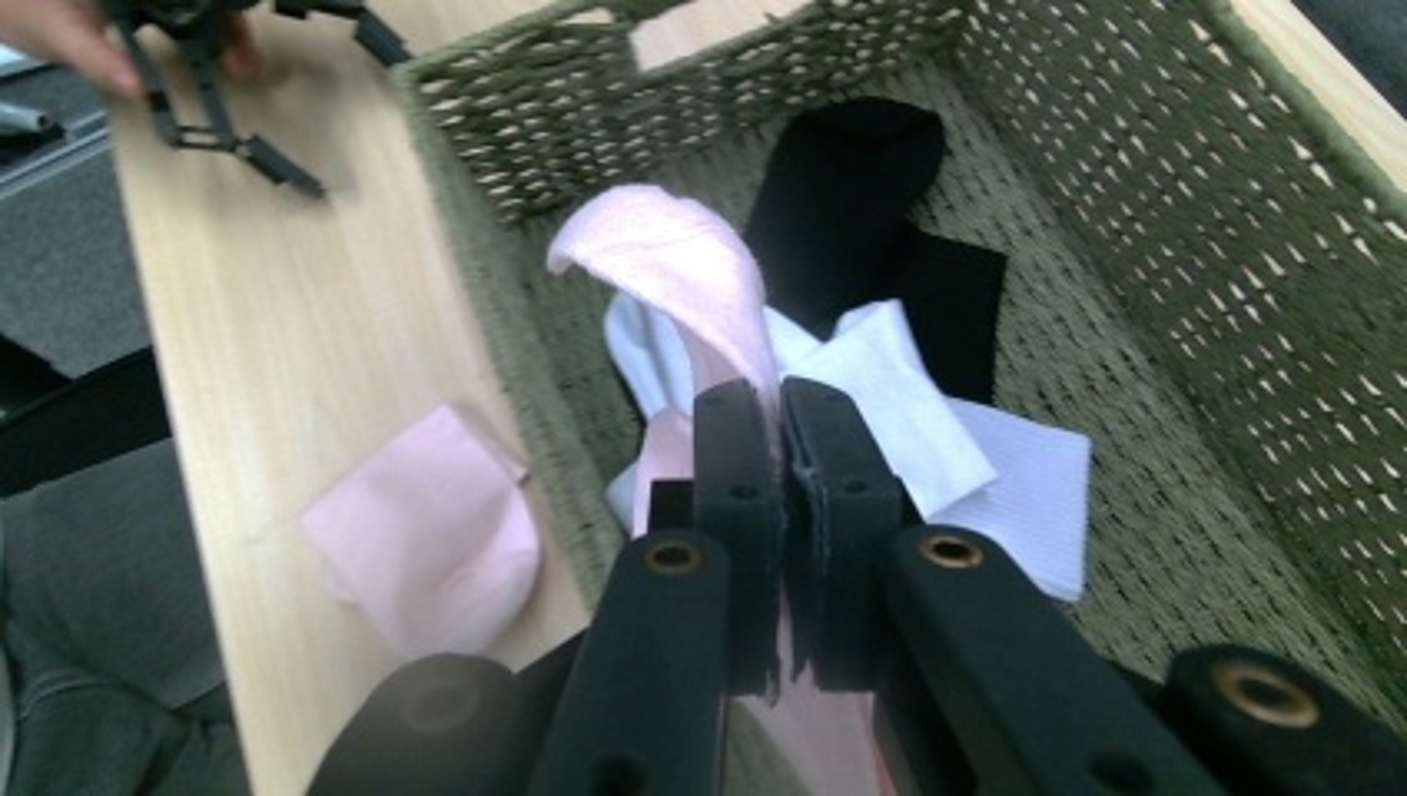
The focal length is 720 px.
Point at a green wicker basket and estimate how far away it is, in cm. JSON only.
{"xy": [1192, 217], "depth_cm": 27.3}
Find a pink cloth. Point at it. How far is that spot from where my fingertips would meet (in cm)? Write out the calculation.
Where the fingertips would meet: pixel (759, 439), depth ~ 11.2 cm
Pink cloth: pixel (423, 532), depth ~ 31.2 cm
Ahead = object depth - fingertip depth = 31.2 - 11.2 = 20.0 cm
Right of the fingertips ~ -13.0 cm
Down from the fingertips ~ 5.2 cm
Straight-line distance = sqrt(ahead**2 + right**2 + down**2) = sqrt(20.0**2 + (-13.0)**2 + 5.2**2) = 24.4 cm
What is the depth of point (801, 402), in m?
0.107
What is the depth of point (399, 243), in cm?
37.1
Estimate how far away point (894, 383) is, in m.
0.287
